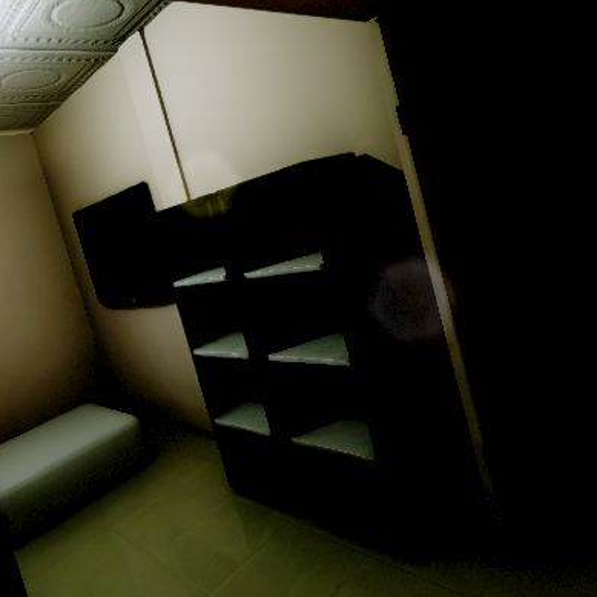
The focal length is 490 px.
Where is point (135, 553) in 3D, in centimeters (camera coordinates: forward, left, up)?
(274, 85, -130)

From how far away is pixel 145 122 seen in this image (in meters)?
3.05

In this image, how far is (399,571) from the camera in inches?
84.6

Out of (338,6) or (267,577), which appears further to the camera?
(267,577)

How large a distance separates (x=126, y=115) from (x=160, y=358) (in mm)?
1872

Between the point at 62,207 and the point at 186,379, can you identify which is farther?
the point at 62,207

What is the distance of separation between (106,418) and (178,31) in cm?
269

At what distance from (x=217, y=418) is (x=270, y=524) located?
0.62 m

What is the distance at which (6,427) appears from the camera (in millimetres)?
4323

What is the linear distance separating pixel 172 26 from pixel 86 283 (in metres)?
2.69

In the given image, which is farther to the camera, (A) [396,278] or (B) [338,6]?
(A) [396,278]

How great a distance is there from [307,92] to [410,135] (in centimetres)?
67

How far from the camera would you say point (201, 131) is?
2.74 m

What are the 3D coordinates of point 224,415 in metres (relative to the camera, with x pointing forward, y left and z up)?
(2.96, 0.43, -0.65)

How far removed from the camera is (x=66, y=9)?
2343 mm

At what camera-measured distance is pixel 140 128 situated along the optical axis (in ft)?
10.4

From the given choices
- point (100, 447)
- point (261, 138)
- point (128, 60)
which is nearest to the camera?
point (261, 138)

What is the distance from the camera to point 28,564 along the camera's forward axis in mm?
2918

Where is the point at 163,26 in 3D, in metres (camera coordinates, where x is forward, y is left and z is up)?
(2.67, 0.79, 1.59)

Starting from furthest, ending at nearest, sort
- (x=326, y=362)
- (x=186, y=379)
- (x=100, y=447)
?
(x=186, y=379)
(x=100, y=447)
(x=326, y=362)

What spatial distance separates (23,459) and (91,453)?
43 cm

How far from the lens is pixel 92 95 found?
345cm

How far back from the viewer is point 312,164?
73.2 inches
